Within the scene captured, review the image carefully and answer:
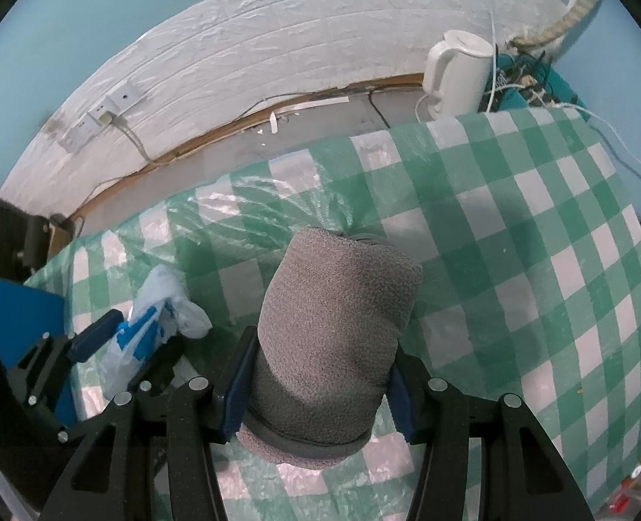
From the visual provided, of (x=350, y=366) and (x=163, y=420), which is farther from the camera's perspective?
(x=350, y=366)

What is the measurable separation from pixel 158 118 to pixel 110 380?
74.3 cm

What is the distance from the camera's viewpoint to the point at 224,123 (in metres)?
0.68

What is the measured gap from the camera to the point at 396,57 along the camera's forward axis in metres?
0.56

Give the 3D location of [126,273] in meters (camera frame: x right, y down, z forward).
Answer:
(-0.164, 0.010, 0.184)

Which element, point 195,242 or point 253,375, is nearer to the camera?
point 253,375

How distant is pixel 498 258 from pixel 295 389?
0.16 meters

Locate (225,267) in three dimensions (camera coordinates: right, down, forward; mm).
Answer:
(-66, 5, 179)

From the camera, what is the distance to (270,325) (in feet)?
0.31

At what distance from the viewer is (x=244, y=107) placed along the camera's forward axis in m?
0.64

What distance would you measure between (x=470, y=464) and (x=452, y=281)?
0.438ft

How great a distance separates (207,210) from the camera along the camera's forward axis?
0.18 m

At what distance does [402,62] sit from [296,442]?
2.722 ft

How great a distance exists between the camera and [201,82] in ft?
1.71

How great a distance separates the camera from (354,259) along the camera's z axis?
0.09 metres

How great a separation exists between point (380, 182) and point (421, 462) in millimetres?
193

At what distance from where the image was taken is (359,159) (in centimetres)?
17.2

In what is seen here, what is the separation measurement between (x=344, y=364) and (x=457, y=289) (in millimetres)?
111

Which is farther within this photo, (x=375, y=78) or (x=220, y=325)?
(x=375, y=78)

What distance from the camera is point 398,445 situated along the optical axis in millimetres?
138

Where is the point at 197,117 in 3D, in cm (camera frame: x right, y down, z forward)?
(-34.8, -41.0, 62.5)

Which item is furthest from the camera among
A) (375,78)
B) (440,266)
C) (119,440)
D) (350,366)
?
(375,78)

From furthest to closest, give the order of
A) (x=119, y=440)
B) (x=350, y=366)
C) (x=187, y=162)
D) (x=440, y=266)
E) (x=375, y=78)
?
(x=187, y=162) → (x=375, y=78) → (x=440, y=266) → (x=350, y=366) → (x=119, y=440)
